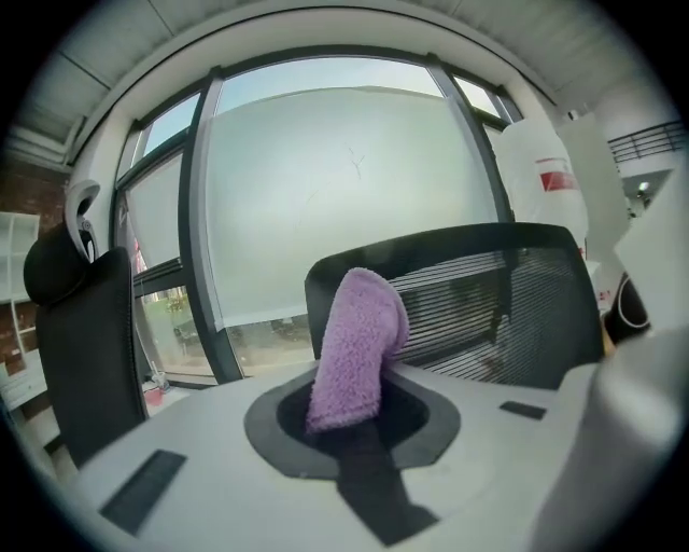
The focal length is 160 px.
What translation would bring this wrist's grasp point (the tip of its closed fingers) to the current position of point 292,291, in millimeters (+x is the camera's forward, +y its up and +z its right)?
(614, -18, -258)

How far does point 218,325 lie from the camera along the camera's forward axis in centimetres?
65.5

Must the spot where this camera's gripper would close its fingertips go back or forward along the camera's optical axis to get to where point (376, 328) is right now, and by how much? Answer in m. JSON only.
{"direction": "back", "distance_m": 0.021}

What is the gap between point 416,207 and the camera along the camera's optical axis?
2.429 feet

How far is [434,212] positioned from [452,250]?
73.3 centimetres

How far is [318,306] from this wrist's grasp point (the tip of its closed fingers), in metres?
0.055

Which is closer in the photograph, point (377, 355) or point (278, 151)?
point (377, 355)

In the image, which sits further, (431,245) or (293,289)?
(293,289)

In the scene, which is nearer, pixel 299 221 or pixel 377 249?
pixel 377 249

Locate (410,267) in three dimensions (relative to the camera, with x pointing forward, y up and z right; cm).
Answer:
(15.9, 0.8, 6.6)

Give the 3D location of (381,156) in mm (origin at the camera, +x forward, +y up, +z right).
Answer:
(703, 603, 177)

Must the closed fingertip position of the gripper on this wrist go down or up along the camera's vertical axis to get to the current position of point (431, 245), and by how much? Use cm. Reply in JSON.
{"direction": "up", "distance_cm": 8.8}

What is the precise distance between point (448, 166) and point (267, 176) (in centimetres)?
97.8

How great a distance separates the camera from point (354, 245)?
730mm

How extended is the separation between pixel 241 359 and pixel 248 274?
1.573ft

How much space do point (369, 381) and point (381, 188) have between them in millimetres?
817

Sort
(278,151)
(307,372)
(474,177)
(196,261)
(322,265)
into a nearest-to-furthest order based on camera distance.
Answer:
(307,372)
(322,265)
(196,261)
(278,151)
(474,177)

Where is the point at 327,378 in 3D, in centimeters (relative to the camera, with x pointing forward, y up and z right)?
(7.2, -5.1, -0.9)

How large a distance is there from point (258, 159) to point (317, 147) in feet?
0.980

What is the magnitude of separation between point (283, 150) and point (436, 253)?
2.889ft

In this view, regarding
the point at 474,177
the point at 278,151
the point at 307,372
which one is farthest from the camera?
the point at 474,177

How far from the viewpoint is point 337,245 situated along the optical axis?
723 mm

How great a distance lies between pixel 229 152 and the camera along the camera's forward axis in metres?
0.630

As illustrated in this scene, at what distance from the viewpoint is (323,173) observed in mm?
688

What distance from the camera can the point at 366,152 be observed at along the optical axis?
69.5 centimetres

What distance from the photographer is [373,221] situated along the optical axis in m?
0.728

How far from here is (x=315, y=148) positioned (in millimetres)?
672
